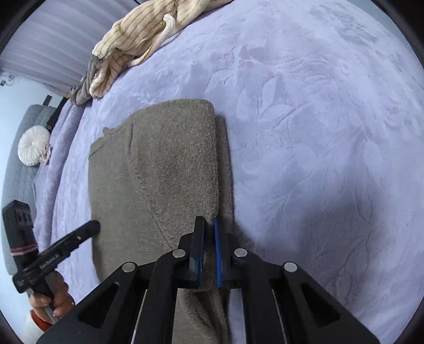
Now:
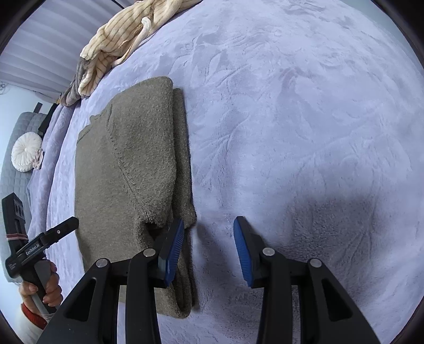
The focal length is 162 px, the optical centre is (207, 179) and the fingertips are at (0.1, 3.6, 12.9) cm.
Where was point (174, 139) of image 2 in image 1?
[219, 190]
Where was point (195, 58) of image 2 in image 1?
[241, 77]
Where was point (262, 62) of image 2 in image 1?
[328, 106]
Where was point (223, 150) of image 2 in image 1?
[278, 212]
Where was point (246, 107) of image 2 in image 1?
[308, 162]
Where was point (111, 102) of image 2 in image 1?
[132, 121]
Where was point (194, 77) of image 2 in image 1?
[241, 104]
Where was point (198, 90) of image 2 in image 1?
[249, 125]
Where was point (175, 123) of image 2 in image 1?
[219, 167]
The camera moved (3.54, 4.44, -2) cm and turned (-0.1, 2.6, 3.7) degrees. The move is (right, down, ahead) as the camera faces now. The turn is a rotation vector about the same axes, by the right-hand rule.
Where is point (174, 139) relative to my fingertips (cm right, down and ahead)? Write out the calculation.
Match in image 1: (219, 190)
Lens distortion: small
With the camera's turn undone = (219, 190) rotated by (0.1, -2.6, -3.7) degrees = (212, 189)
Parallax in y = 189 − 139 = 50 px
Pixels from centre = 189 − 179 = 10 px
Depth = (focal length × move down − pixels from centre × move ahead) / parallax = (162 × 4.44 − 10 × (-2)) / 50 = (719.28 − (-20)) / 50 = 739.28 / 50 = 14.8 cm
Right of the camera ≈ -3.2 cm
Down from the camera ≈ -3.8 cm
From the fingertips = (right, down, depth) − fingertips = (-3.2, -3.8, 14.8) − (0.1, 3.6, 12.9) = (-3.3, -7.4, 1.9) cm
If I closed now, would that point be between the fingertips? no
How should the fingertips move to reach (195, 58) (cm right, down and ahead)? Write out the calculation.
Match in image 1: (241, 77)
Lens distortion: too large to triangulate
Depth ≈ 15.9 cm
Right of the camera ≈ -1.6 cm
Down from the camera ≈ -15.0 cm
From the fingertips = (right, down, depth) − fingertips = (-1.6, -15.0, 15.9) − (0.1, 3.6, 12.9) = (-1.7, -18.6, 3.0) cm
If I closed now, would that point be between the fingertips? no
